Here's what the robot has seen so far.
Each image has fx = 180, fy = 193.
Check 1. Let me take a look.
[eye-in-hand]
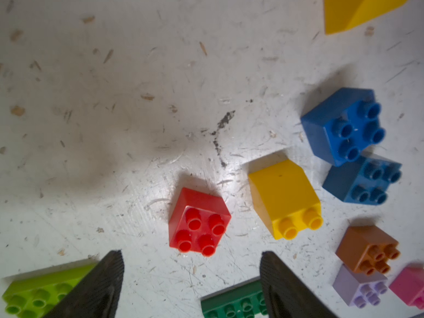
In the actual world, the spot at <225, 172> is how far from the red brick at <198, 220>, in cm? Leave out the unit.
3.6
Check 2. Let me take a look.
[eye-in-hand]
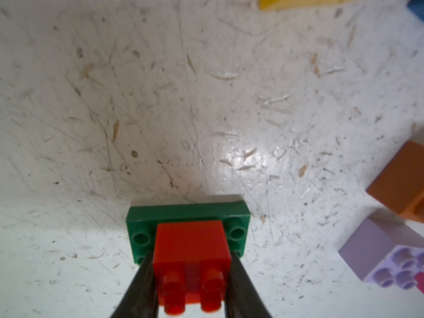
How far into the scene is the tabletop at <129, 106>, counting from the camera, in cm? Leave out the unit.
7.2
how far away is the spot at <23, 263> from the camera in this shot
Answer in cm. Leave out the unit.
9.8
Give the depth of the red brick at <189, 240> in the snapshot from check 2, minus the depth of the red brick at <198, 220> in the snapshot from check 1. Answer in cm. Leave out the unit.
-2.8
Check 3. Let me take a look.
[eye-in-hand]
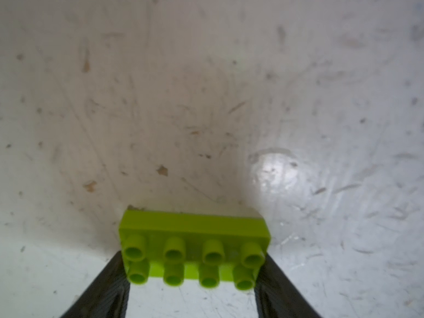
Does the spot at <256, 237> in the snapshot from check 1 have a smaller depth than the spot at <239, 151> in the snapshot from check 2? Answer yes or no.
No.
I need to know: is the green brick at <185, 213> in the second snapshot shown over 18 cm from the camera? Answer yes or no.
No.
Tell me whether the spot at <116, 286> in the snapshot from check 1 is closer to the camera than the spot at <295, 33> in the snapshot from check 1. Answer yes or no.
Yes.
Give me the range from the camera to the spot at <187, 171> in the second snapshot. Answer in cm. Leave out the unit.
9.0
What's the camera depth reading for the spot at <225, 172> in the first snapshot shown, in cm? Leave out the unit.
12.7
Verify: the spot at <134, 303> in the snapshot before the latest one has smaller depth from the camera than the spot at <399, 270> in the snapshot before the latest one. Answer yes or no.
Yes.
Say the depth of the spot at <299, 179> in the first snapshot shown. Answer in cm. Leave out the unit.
12.3
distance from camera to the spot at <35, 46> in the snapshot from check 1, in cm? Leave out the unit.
7.5
